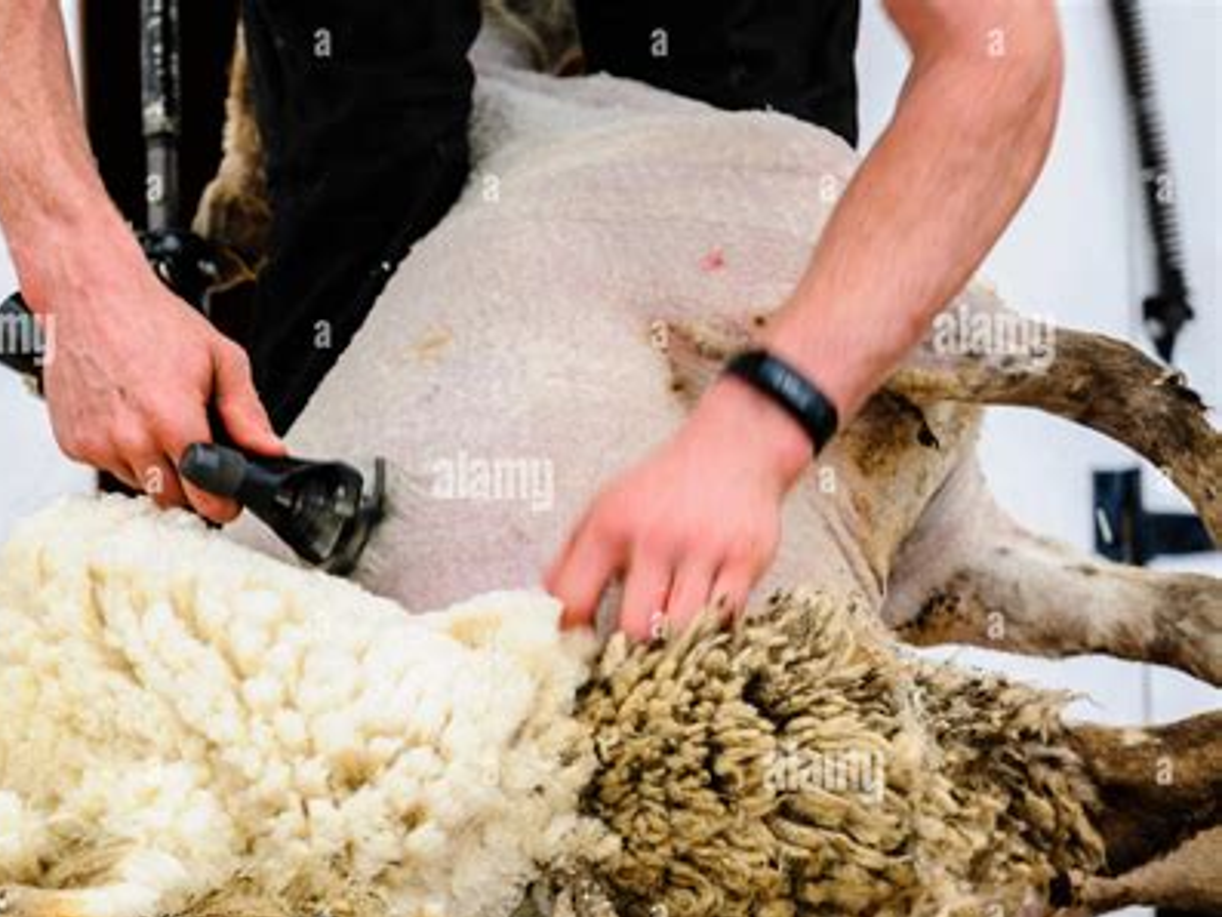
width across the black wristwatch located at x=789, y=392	0.02 m.
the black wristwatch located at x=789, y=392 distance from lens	1.75 m.
